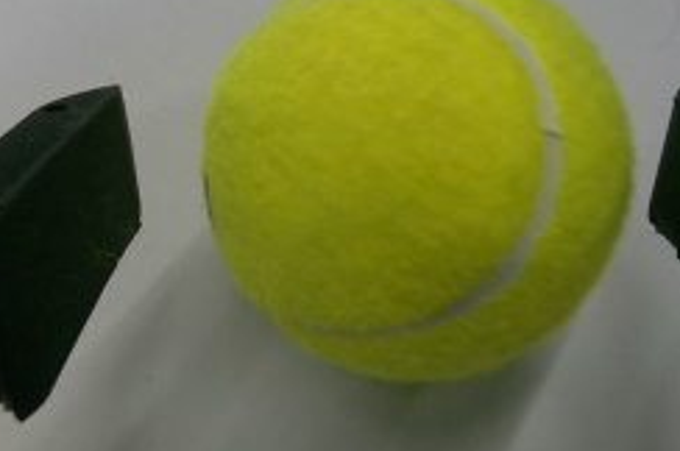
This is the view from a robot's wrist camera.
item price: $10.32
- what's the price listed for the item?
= it's $10.32
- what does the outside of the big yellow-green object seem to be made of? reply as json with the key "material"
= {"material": "fuzzy felt"}
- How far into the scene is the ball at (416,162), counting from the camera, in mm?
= 68
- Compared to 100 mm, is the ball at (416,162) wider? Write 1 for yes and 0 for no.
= 0
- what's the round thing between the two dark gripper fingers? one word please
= ball
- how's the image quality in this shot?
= it's a bit soft and grainy, with fairly dim lighting.
